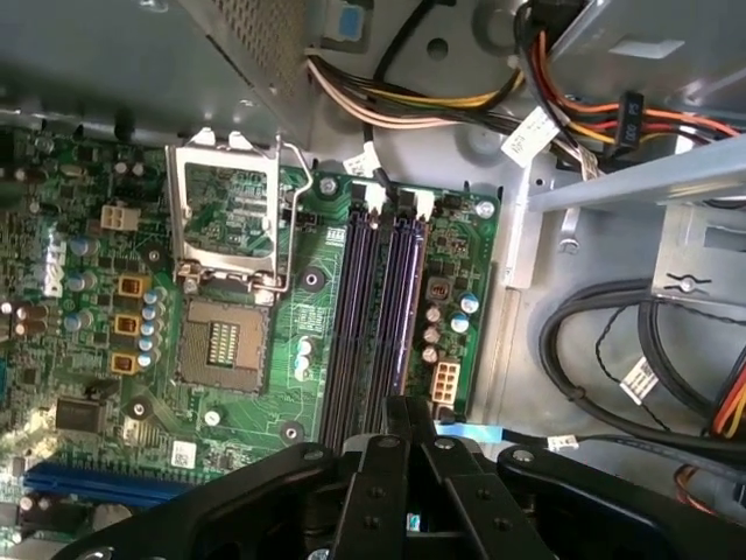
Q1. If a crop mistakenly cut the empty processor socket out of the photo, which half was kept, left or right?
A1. right

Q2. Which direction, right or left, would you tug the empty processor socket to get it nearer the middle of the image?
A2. right

